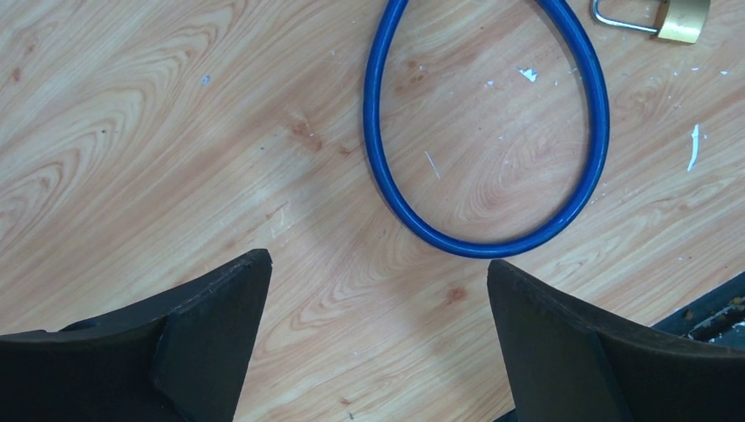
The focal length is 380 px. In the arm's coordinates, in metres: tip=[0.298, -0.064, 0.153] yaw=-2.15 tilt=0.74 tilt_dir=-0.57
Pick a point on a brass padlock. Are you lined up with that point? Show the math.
Brass padlock: pixel (669, 28)
Spot straight below the gripper: (382, 213)
Error right in the picture ~ 0.192 m
Error up in the picture ~ 0.133 m
Picture right, in the arm's axes = (cos(yaw), sin(yaw)) = (cos(-2.15), sin(-2.15)) = (-0.547, -0.837)
Picture up, in the arm's axes = (-sin(yaw), cos(yaw)) = (0.837, -0.547)
Move = error right * picture right + error up * picture up = 0.192 * (-0.547, -0.837) + 0.133 * (0.837, -0.547) = (0.006, -0.233) m
New position = tip + move = (0.298, -0.064) + (0.006, -0.233) = (0.304, -0.297) m
Distance to move = sqrt(0.006**2 + (-0.233)**2) = 0.233 m
Lined up (within 0.02 m)? 0.233 >= 0.02, so no
